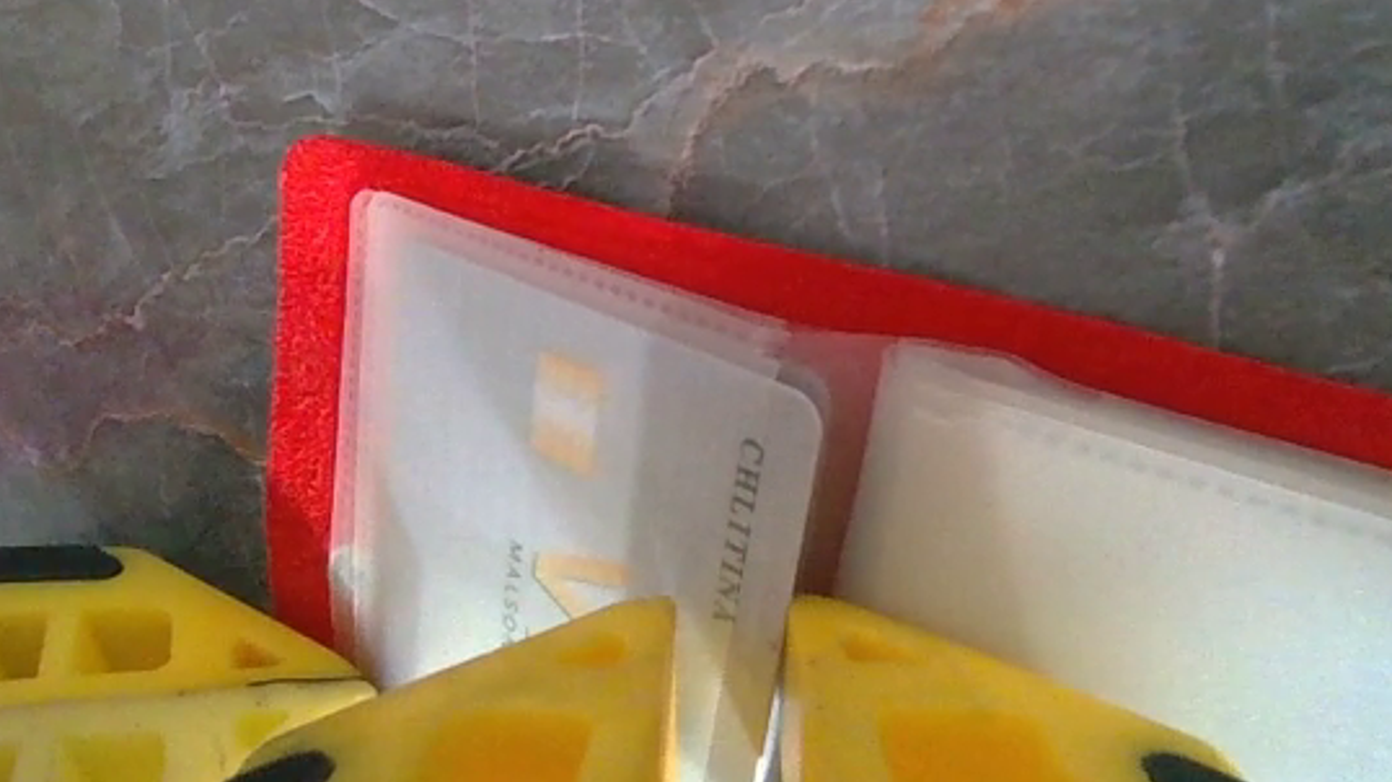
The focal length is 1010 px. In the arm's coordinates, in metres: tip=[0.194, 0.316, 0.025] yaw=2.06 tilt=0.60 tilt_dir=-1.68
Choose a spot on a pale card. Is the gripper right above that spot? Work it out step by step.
Pale card: at (554, 457)
Spot straight below the gripper: (736, 646)
Gap right in the image ≈ -0.020 m
Gap up in the image ≈ 0.015 m
Image right, in the arm's axes = (cos(yaw), sin(yaw)) = (cos(2.06), sin(2.06)) = (-0.470, 0.883)
Image up, in the arm's axes = (-sin(yaw), cos(yaw)) = (-0.883, -0.470)
Move = gap right * image right + gap up * image up = -0.020 * (-0.470, 0.883) + 0.015 * (-0.883, -0.470) = (-0.004, -0.025) m
Target = tip + move = (0.194, 0.316) + (-0.004, -0.025) = (0.190, 0.291) m
Distance to move = sqrt((-0.004)^2 + (-0.025)^2) = 0.025 m
Lined up (within 0.02 m)? 0.025 >= 0.02, so no
